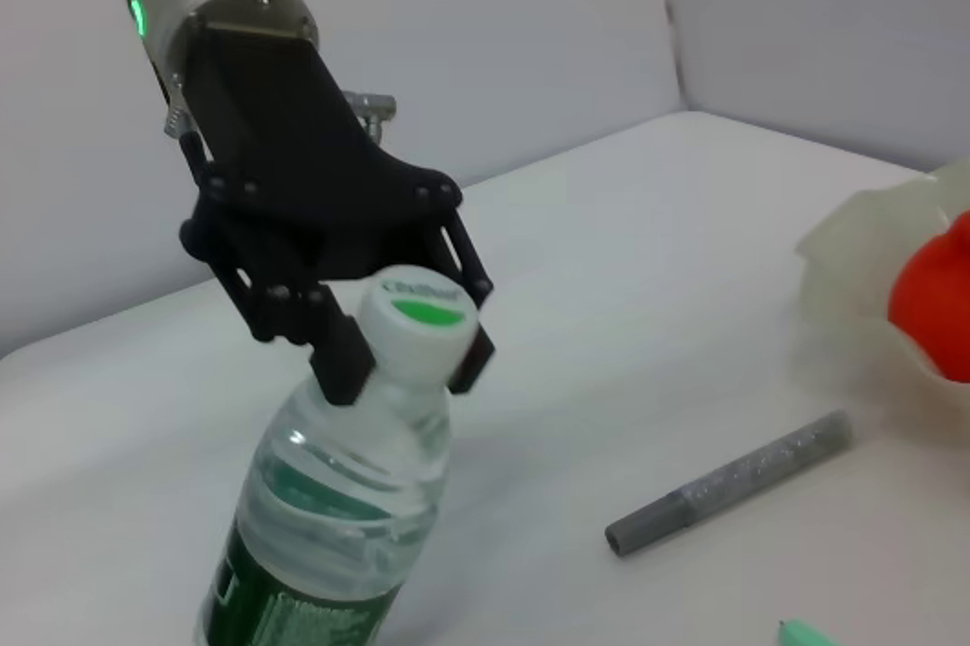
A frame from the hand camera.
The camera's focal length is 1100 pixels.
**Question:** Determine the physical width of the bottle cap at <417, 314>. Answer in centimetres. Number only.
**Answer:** 3.3

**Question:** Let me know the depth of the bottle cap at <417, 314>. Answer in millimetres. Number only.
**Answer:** 310

